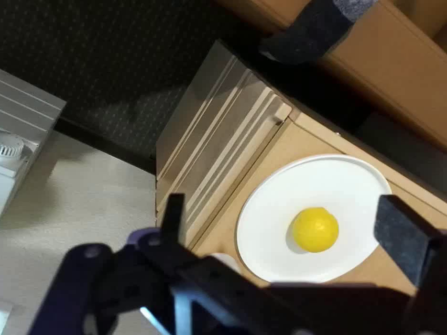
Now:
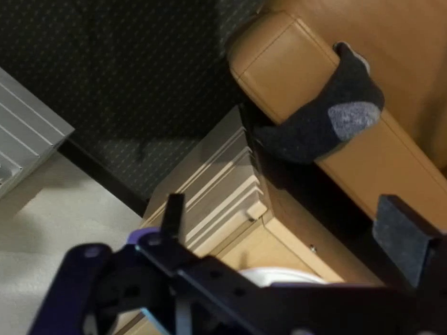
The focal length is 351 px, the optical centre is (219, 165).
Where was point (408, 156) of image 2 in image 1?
[404, 30]
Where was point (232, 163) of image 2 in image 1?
[237, 87]
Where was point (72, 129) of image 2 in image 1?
[64, 103]
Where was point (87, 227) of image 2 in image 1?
[108, 190]
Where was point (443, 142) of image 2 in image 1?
[422, 22]
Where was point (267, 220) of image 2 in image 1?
[296, 117]
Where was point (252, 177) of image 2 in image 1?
[266, 89]
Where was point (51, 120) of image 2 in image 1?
[42, 97]
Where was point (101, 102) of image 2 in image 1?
[81, 70]
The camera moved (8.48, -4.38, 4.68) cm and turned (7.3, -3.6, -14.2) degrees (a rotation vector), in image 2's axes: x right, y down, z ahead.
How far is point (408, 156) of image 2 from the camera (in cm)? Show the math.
In image 1: (404, 30)
Lens distortion: small
Corrected for the turn = (404, 30) rotated by (-7.3, 3.6, 14.2) degrees = (449, 126)
Disparity in x = 449 - 408 = 41 px
Pixels from centre = 449 - 219 = 230 px
Depth = (focal length × move right - pixels from centre × move ahead) / disparity = (351 × 8.48 - 230 × 4.68) / 41 = (2976.48 - 1076.4) / 41 = 1900.08 / 41 = 46.3 cm
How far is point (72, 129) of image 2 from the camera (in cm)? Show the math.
In image 1: (64, 103)
Lens distortion: small
Corrected for the turn = (64, 103) rotated by (-7.3, 3.6, 14.2) degrees = (106, 117)
Disparity in x = 106 - 72 = 34 px
Pixels from centre = 106 - 219 = -113 px
Depth = (focal length × move right - pixels from centre × move ahead) / disparity = (351 × 8.48 - (-113) × 4.68) / 34 = (2976.48 - (-528.84)) / 34 = 3505.32 / 34 = 103.1 cm
